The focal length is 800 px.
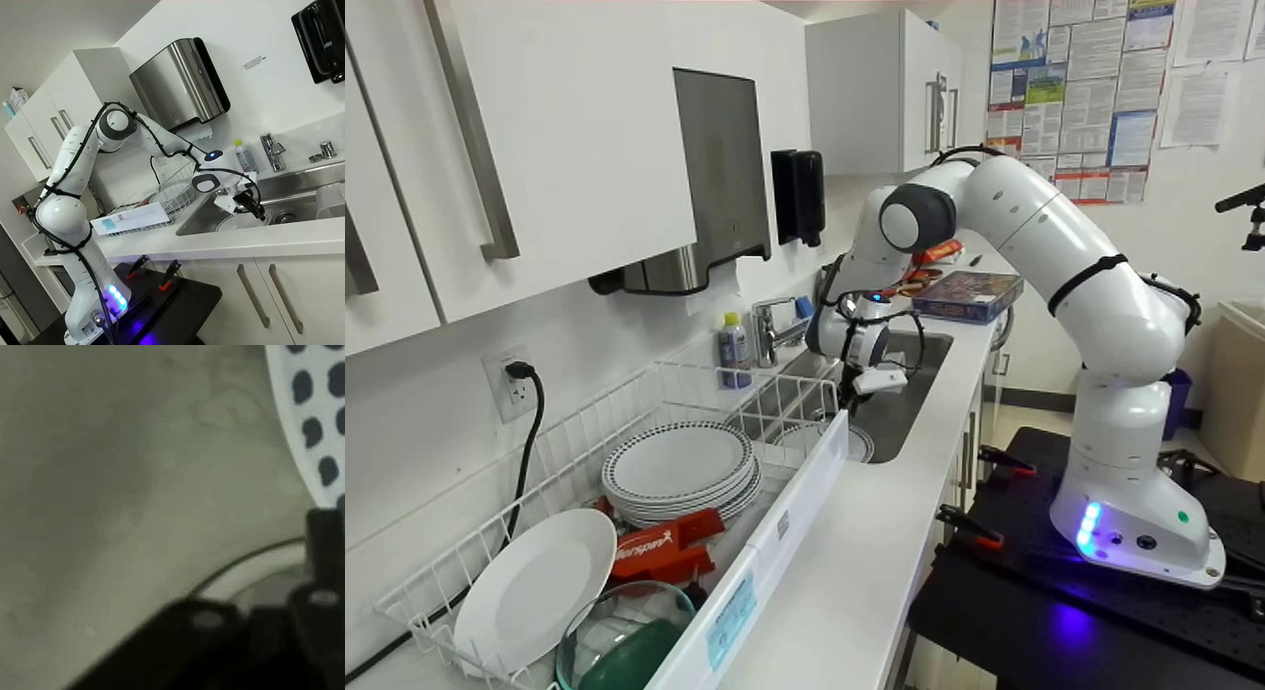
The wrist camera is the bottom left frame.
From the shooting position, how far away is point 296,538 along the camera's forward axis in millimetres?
240

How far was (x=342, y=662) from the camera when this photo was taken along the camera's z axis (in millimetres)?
102

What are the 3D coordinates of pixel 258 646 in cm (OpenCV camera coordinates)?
(1.3, 2.0, 12.3)

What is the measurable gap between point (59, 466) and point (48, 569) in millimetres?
37

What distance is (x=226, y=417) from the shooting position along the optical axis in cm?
21.5

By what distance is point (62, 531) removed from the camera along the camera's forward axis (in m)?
0.234

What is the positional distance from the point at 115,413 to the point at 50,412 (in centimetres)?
1.7

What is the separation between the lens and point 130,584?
249mm

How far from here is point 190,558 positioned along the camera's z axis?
9.60 inches

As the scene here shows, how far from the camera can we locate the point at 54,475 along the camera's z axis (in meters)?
0.222

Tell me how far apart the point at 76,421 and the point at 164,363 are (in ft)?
0.092

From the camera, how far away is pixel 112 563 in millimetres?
243

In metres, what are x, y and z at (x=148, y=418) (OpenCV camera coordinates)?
(-0.006, -0.026, 0.213)

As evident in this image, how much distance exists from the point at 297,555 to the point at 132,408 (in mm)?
70

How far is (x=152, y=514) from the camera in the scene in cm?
23.3

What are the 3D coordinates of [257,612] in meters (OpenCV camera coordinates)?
(0.014, 0.016, 0.133)

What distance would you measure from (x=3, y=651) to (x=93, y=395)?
96mm
